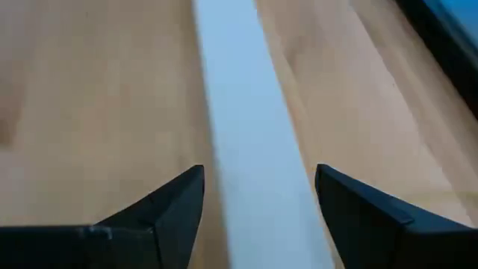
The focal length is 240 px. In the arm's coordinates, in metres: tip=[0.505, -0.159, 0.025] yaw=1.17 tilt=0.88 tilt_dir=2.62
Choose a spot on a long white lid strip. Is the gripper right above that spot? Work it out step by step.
Long white lid strip: at (276, 237)
Going straight down, the gripper lands at: (249, 197)
Error right in the image ~ 0.016 m
Error up in the image ~ -0.022 m
Image right, in the arm's axes = (cos(yaw), sin(yaw)) = (cos(1.17), sin(1.17)) = (0.390, 0.921)
Image up, in the arm's axes = (-sin(yaw), cos(yaw)) = (-0.921, 0.390)
Move = error right * image right + error up * image up = 0.016 * (0.390, 0.921) + (-0.022) * (-0.921, 0.390) = (0.027, 0.006) m
New position = tip + move = (0.505, -0.159) + (0.027, 0.006) = (0.532, -0.153) m
Length of the move = sqrt(0.027**2 + 0.006**2) = 0.028 m
Lined up (within 0.02 m)? 0.028 >= 0.02, so no
